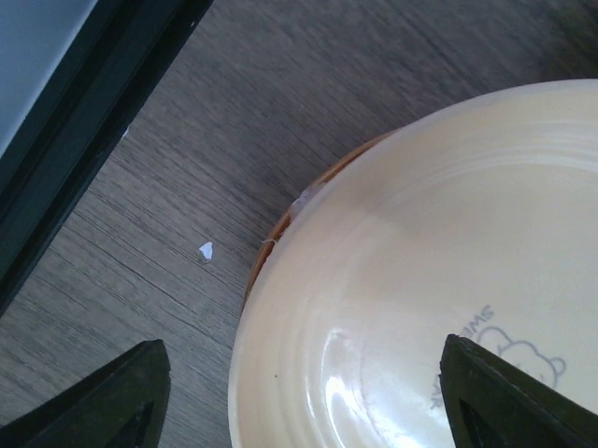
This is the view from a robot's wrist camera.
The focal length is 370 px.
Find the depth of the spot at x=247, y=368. about 11.9 centimeters
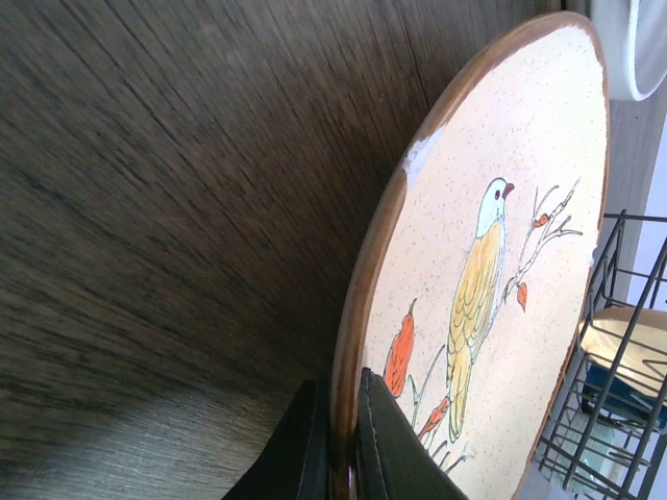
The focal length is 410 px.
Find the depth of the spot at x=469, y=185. about 12.1 centimeters
